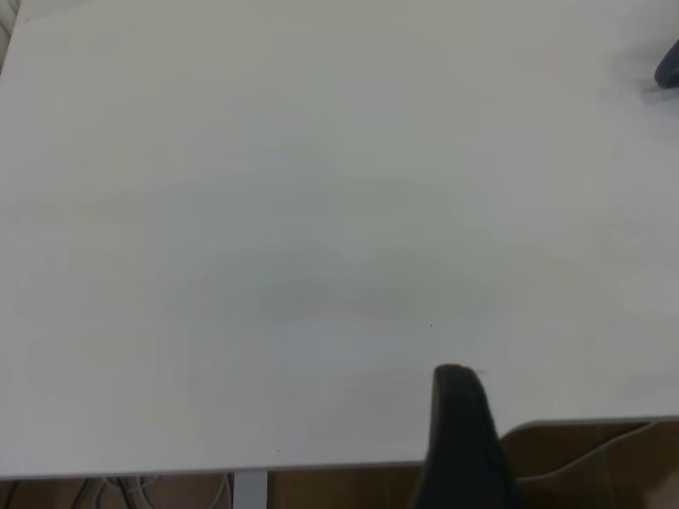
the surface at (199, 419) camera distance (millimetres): 471
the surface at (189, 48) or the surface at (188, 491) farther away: surface at (188, 491)
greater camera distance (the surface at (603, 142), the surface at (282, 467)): surface at (603, 142)
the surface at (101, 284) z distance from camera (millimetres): 519
